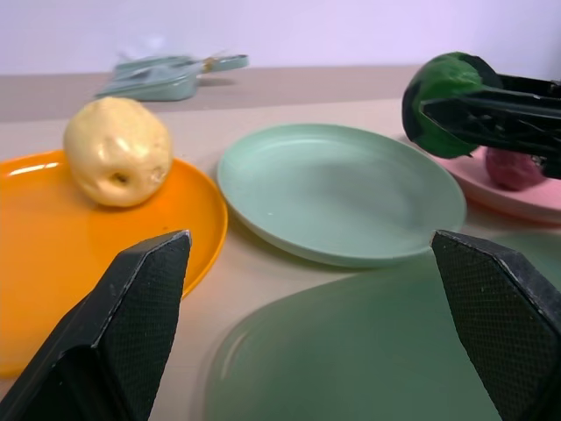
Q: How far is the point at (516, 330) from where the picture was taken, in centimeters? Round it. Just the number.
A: 7
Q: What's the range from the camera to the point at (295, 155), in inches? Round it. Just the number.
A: 13
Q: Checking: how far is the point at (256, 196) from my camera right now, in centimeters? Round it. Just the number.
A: 28
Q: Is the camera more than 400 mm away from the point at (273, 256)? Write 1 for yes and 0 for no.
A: 0
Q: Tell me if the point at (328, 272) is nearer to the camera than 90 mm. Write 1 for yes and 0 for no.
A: 0
